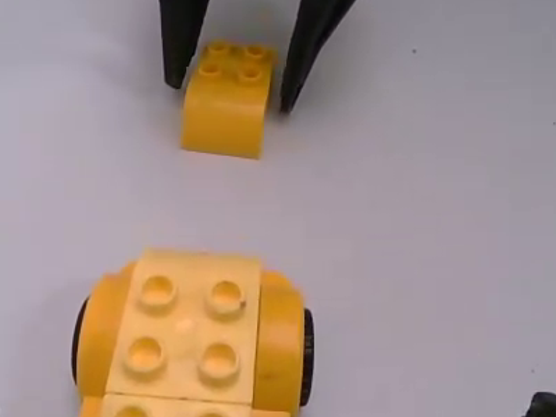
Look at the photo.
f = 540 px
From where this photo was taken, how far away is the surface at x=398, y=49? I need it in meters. 0.278 m
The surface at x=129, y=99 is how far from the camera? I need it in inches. 9.3 in
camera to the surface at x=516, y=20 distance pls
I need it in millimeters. 307 mm
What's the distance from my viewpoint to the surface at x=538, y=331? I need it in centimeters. 17.6 cm
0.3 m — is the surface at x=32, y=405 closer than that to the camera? yes
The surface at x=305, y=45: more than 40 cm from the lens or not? no
